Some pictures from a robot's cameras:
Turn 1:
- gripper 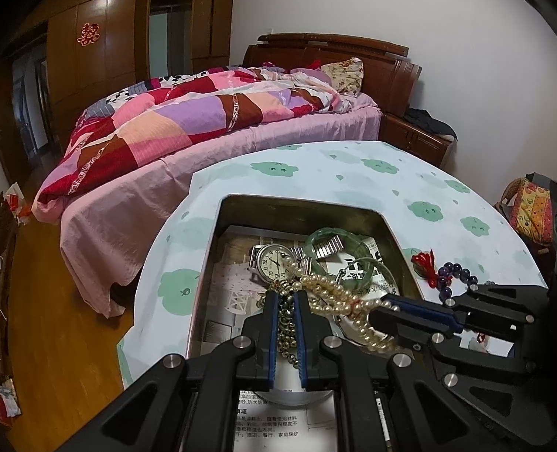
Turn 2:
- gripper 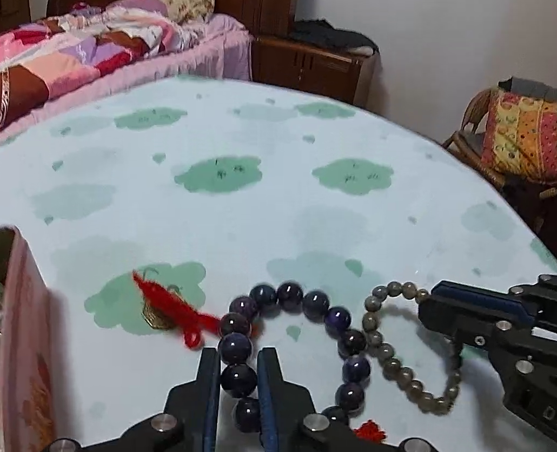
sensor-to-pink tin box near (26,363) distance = 9.2 cm
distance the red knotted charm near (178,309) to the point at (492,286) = 20.1 cm
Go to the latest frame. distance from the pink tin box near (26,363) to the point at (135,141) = 21.8 cm
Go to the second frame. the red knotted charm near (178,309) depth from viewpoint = 14.6 cm
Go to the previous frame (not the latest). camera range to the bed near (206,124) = 73.7 cm
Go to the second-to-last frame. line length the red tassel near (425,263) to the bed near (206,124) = 78.8 cm
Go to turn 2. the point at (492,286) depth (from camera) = 19.3 cm
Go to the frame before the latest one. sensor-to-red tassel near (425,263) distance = 19.7 cm
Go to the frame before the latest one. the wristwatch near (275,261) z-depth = 18.0 cm
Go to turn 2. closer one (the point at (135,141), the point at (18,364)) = the point at (18,364)
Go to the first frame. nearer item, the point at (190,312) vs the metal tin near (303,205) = the point at (190,312)
